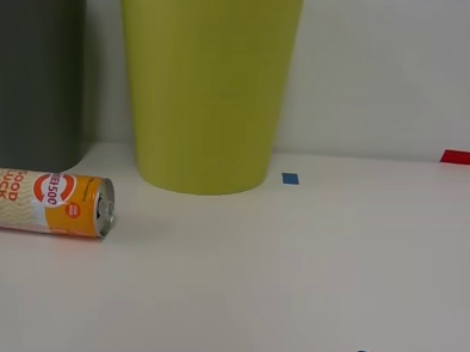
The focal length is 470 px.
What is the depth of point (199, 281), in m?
0.362
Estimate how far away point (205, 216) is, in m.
0.467
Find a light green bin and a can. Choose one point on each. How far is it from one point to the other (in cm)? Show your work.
Light green bin: pixel (208, 60), depth ≈ 44.5 cm
Can: pixel (4, 198), depth ≈ 39.7 cm
Difference in the image plane ≈ 22.2 cm
Depth difference = 44.5 - 39.7 = 4.8 cm
Straight-line distance = sqrt(difference in the image plane^2 + depth difference^2) = sqrt(22.2^2 + 4.8^2) = 22.7 cm
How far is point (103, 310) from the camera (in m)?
0.323
